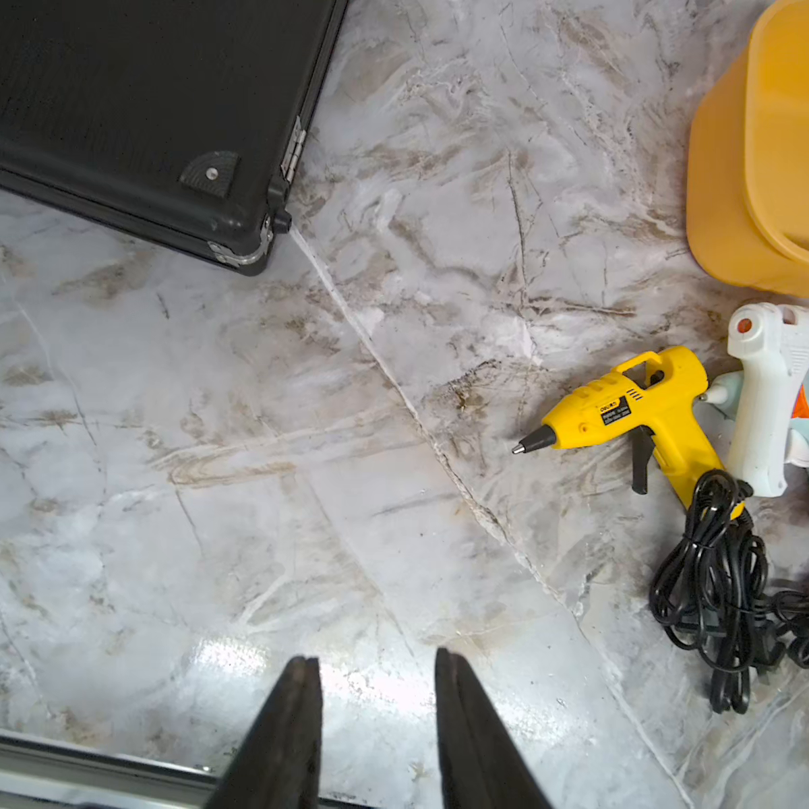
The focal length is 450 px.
1. To point the jaws dead-on at the black case at <129, 110>, how much should they move horizontally and vertically in the gripper's own frame, in inches? Reply in plain English.
For the TCP to aim directly at the black case at <129, 110>, the required in-plane correction is 5.2 inches to the left and 4.6 inches up.
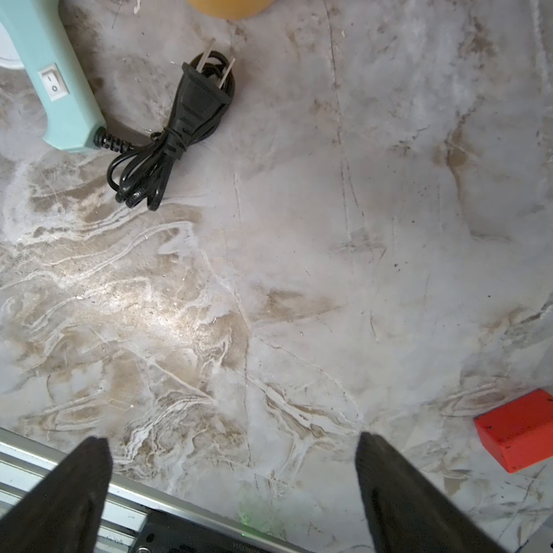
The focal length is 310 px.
2. To point the jaws dead-on at the hot melt glue gun at <24, 26>, how much should they move horizontally and vertically in the gripper's own frame, in inches? Reply in plain English.
For the TCP to aim directly at the hot melt glue gun at <24, 26>, the required in-plane correction is 4.3 inches to the left and 4.9 inches up.
